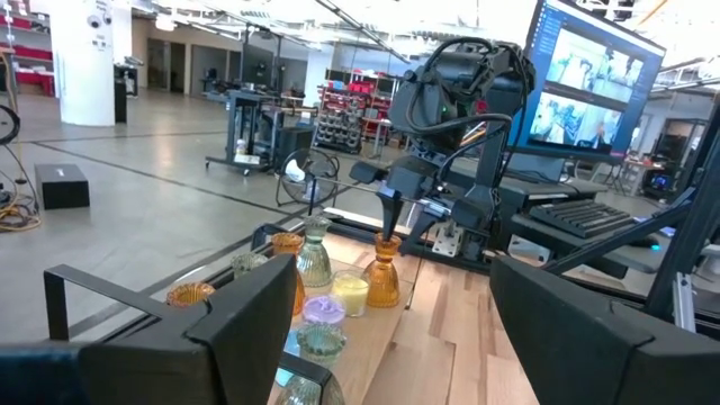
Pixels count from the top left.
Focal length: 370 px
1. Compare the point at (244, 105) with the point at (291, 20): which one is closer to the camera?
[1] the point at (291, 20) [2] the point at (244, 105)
2
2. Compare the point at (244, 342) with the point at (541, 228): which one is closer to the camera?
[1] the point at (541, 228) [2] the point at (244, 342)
2
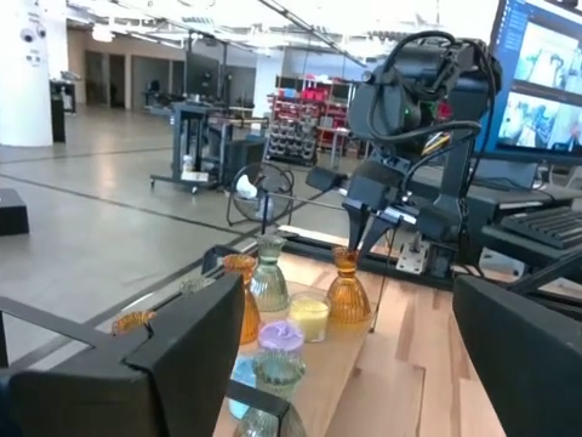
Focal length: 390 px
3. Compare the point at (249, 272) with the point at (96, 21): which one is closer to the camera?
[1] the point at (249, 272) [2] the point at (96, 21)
1
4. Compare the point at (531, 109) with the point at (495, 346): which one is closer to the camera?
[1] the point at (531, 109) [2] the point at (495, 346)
2
